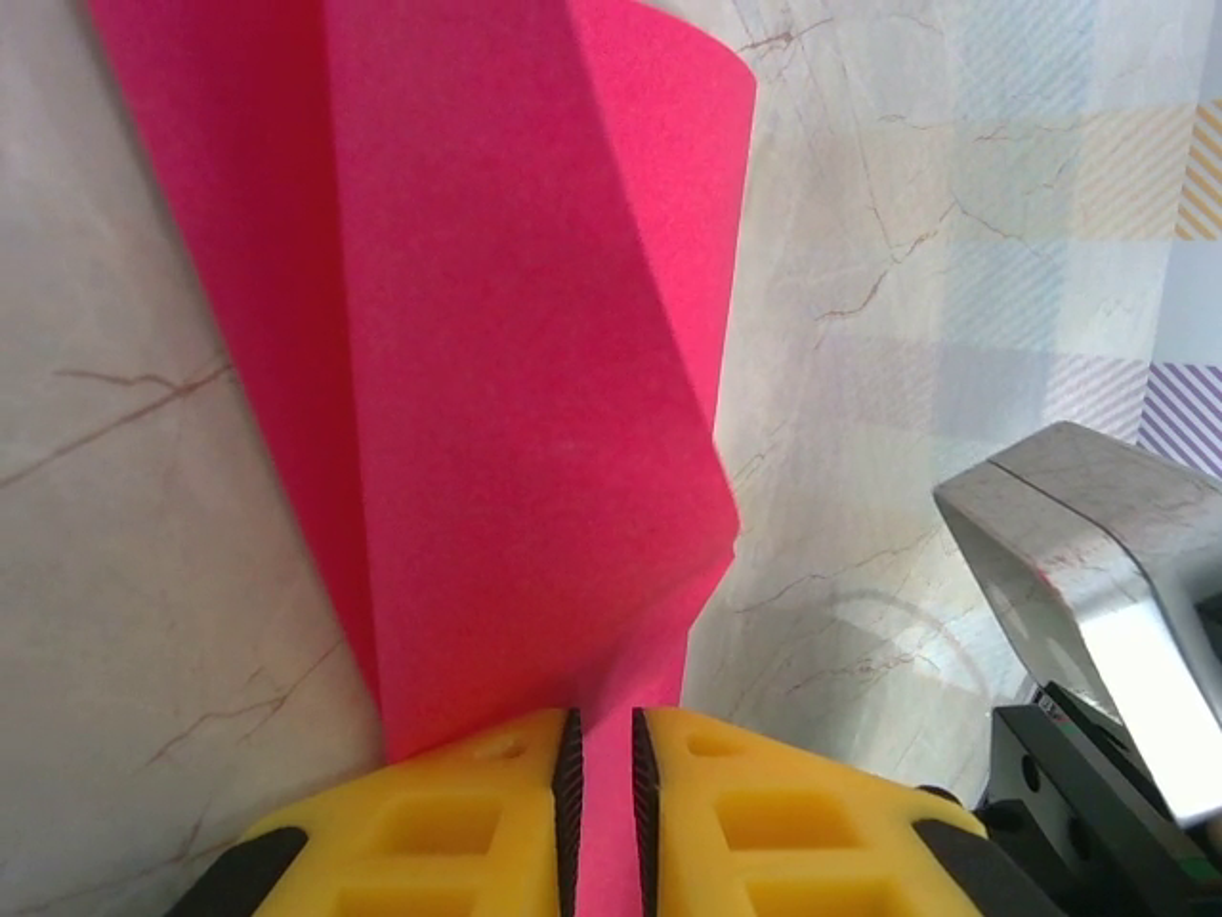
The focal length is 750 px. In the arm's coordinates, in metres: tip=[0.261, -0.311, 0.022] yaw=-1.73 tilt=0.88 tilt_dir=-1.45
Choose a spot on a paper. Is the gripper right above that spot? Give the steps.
Paper: at (455, 214)
Where the gripper would land: (574, 728)
Gap right in the image ≈ -0.015 m
Gap up in the image ≈ 0.062 m
Image right, in the arm's axes = (cos(yaw), sin(yaw)) = (cos(-1.73), sin(-1.73)) = (-0.159, -0.987)
Image up, in the arm's axes = (-sin(yaw), cos(yaw)) = (0.987, -0.159)
Move = gap right * image right + gap up * image up = -0.015 * (-0.159, -0.987) + 0.062 * (0.987, -0.159) = (0.064, 0.005) m
Target = tip + move = (0.261, -0.311) + (0.064, 0.005) = (0.325, -0.306) m
Distance to move = sqrt(0.064^2 + 0.005^2) = 0.064 m
Lined up (within 0.02 m)? 0.064 >= 0.02, so no
